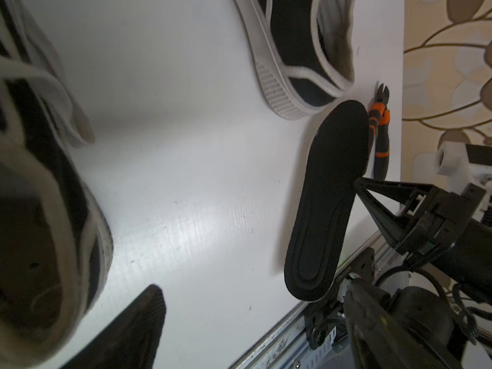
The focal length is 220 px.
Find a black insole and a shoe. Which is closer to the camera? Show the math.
Black insole: pixel (339, 152), depth ≈ 28.4 cm
Shoe: pixel (27, 243), depth ≈ 12.3 cm
Comparison: 12.3 < 28.4
Answer: shoe
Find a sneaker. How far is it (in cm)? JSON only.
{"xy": [295, 10], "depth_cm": 16.0}
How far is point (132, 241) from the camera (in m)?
0.171
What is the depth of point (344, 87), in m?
0.181
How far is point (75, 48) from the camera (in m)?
0.137
